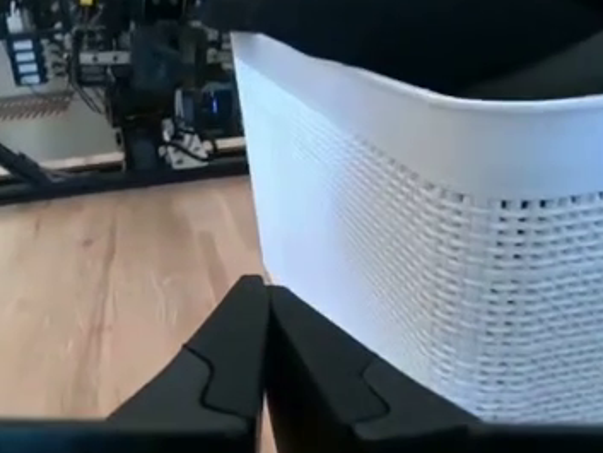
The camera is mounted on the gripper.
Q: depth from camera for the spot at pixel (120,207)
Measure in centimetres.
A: It's roughly 65cm from the lens.
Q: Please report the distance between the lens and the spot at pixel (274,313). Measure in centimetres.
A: 9cm or so.
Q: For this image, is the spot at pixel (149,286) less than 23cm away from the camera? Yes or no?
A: No.
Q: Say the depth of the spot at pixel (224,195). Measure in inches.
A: That's 27in.
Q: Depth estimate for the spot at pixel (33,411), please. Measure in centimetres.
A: Around 34cm.
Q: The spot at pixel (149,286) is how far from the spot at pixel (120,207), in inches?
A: roughly 8in
